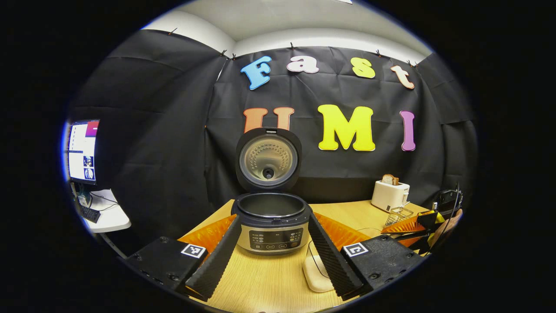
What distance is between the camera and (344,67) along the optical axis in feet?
2.10

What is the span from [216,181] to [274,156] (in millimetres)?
559

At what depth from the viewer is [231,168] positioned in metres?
0.79

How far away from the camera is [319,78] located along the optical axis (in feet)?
2.29

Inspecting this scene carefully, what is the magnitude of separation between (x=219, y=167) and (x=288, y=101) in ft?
2.04

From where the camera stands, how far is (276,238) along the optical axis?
240mm

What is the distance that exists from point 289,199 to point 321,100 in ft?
2.08

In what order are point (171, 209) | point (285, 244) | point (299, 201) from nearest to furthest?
point (285, 244), point (299, 201), point (171, 209)

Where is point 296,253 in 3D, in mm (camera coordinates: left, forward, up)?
(-47, 274, -282)

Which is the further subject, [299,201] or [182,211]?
[182,211]

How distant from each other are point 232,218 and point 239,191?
70.3cm

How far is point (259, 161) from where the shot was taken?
435 mm

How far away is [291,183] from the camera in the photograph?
0.45m

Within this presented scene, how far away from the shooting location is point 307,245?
1.017 ft

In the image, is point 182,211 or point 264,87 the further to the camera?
point 264,87

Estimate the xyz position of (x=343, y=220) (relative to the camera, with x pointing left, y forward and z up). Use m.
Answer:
(-0.274, 0.474, -0.294)

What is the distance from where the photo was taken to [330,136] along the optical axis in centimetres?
68.5
